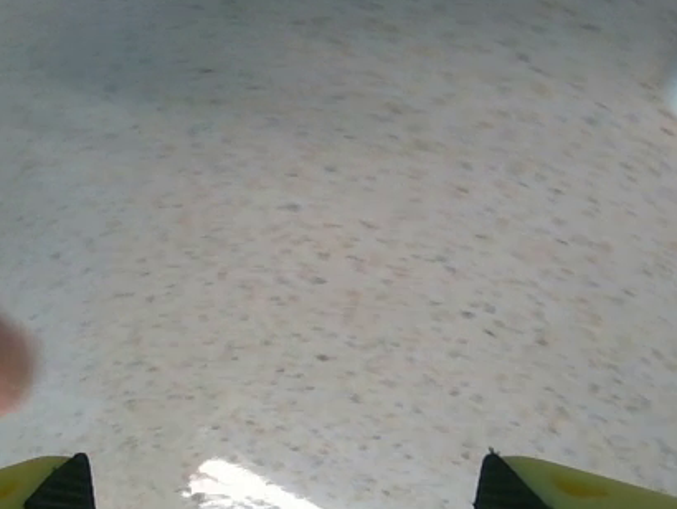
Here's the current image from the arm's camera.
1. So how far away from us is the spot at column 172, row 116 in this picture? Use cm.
about 34.5 centimeters
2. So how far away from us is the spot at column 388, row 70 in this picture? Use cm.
about 30.5 centimeters
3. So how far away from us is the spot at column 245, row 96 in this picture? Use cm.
about 33.1 centimeters
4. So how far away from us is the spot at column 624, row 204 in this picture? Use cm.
about 27.0 centimeters
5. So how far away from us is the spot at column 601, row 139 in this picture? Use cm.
about 27.4 centimeters
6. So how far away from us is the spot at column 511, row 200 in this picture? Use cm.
about 28.5 centimeters
